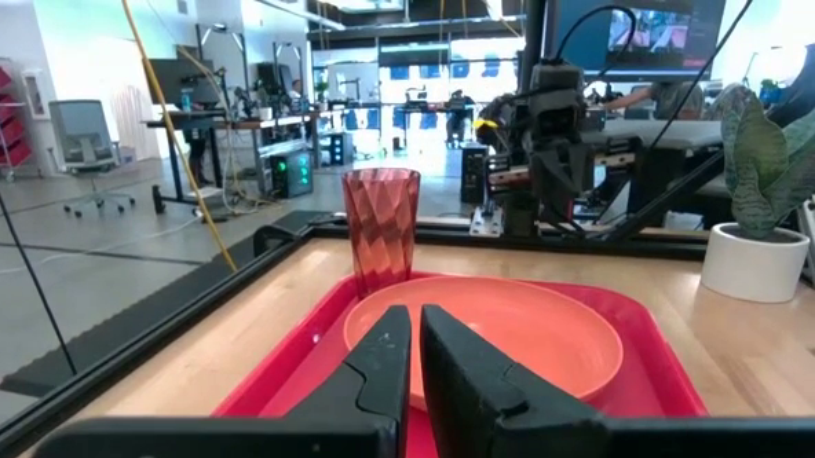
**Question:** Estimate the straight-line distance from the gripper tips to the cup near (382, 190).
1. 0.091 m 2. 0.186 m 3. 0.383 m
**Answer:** 3

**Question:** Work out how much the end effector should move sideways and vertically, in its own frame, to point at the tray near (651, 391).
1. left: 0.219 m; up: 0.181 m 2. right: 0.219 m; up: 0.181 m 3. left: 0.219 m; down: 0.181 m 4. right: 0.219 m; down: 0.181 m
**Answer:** 4

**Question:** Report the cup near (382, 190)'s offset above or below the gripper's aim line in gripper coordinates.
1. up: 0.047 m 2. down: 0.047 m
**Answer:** 2

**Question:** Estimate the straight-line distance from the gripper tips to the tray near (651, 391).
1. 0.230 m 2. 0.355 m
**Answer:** 2

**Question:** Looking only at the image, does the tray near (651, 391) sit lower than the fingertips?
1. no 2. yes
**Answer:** 2

